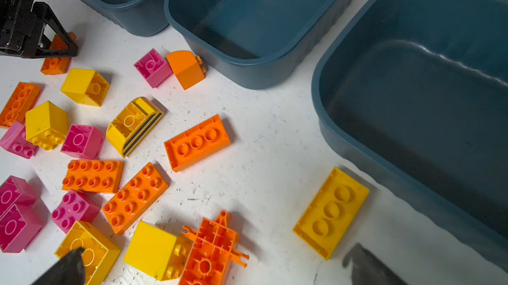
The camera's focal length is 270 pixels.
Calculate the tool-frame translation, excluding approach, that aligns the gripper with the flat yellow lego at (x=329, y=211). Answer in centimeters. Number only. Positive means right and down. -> (9.3, 8.3)
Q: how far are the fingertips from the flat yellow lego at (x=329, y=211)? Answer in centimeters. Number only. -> 15.9
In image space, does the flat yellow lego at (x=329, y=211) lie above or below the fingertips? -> above
